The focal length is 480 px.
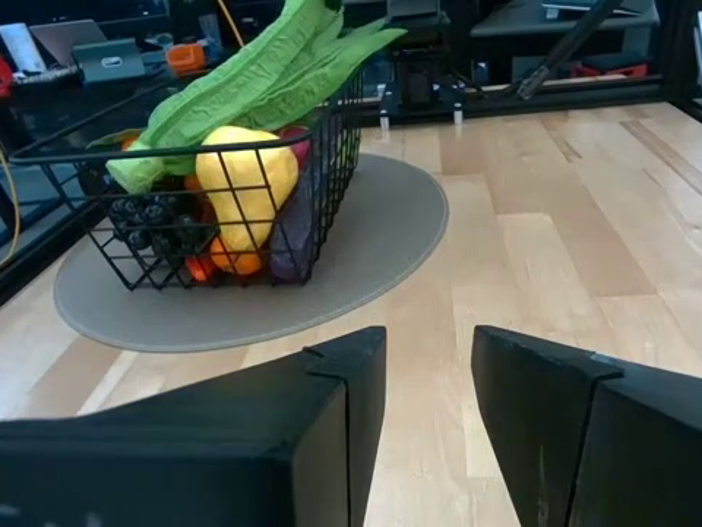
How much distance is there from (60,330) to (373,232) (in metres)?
0.29

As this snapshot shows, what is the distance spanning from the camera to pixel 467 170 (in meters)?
0.59

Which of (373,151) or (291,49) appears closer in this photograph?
(291,49)

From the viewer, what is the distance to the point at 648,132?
62.3cm

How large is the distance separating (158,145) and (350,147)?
0.24 m

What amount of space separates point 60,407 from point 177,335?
89mm

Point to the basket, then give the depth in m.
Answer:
(211,207), 0.427 m

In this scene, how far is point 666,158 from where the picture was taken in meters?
0.54

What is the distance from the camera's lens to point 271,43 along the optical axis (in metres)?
0.41

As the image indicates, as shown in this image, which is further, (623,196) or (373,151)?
(373,151)

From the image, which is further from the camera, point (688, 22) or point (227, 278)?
point (688, 22)

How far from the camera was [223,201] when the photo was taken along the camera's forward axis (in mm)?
390

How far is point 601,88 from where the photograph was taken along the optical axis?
2.433ft

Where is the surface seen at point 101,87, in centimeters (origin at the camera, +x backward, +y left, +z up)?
(-206.1, 104.1, 73.9)

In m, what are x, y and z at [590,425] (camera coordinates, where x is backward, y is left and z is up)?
(-0.061, -0.032, -0.022)

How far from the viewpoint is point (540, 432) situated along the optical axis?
7.5 centimetres

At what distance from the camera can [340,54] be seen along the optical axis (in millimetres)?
435

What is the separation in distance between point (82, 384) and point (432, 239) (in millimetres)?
312
